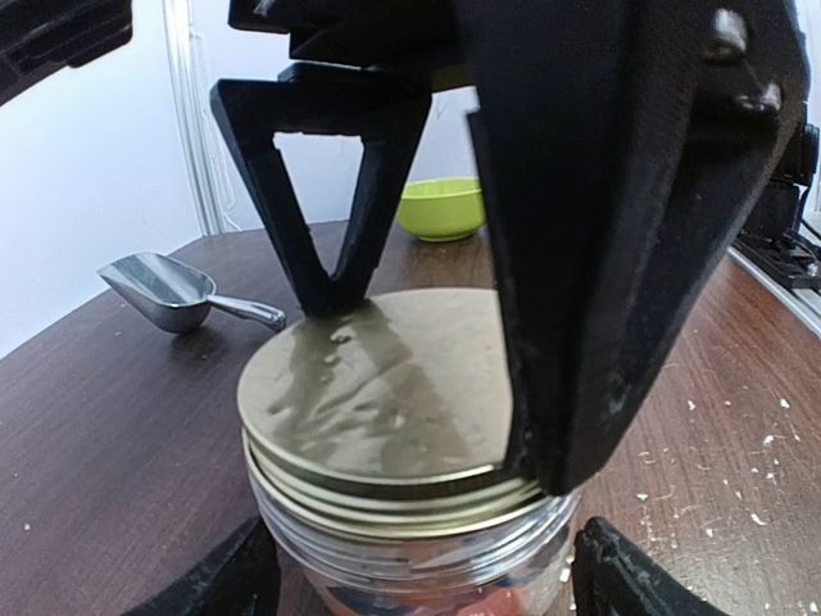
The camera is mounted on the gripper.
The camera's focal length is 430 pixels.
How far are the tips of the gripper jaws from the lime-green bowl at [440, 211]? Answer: It measures 0.345 m.
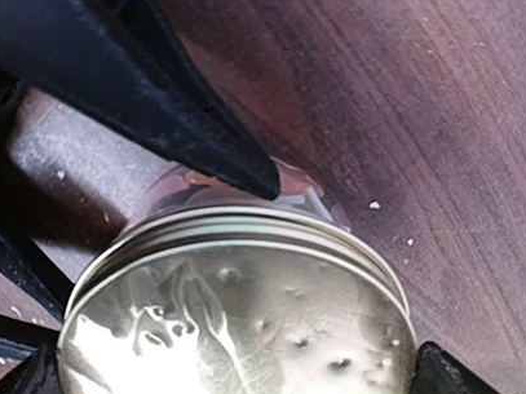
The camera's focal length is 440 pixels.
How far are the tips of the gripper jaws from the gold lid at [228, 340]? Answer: It measures 0.019 m.
